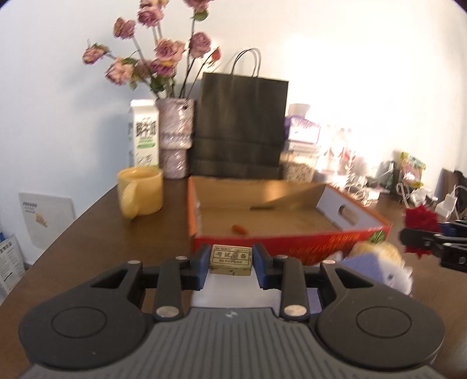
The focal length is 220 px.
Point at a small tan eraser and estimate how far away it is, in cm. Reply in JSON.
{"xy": [231, 259], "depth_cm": 13.0}
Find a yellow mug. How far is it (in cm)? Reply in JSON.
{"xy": [141, 191], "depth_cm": 38.8}
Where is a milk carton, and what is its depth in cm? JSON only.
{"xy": [144, 133], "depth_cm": 53.6}
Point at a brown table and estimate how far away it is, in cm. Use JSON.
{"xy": [88, 242], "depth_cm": 29.9}
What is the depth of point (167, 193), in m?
0.535
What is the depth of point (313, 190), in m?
0.502
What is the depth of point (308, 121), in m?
0.580
